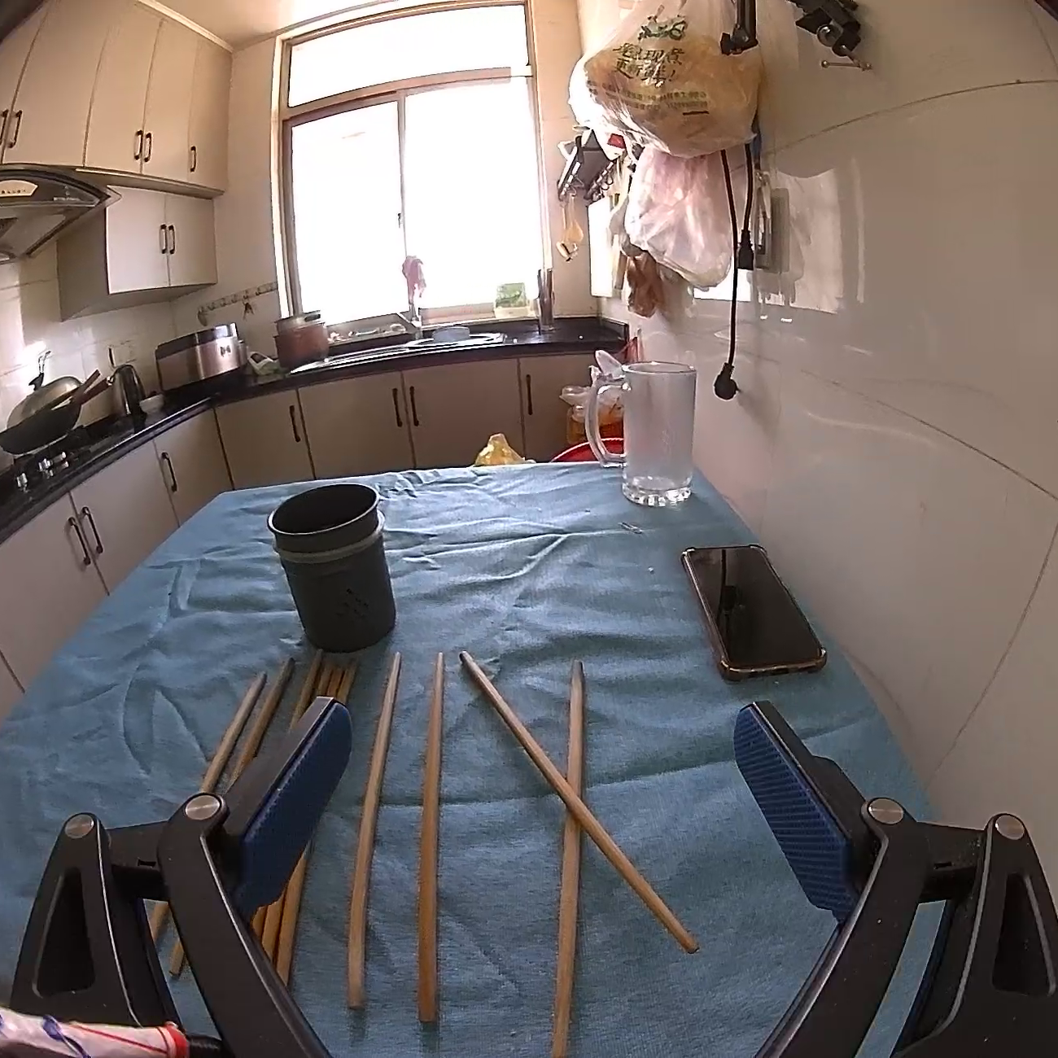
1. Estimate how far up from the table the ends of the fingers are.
The drop is 127 mm.
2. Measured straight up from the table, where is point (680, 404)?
It's 113 mm up.
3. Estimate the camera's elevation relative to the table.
The camera is at 224 mm.
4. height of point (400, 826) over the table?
Its height is 0 mm.
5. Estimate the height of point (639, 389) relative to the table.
Its height is 126 mm.
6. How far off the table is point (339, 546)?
Its height is 84 mm.
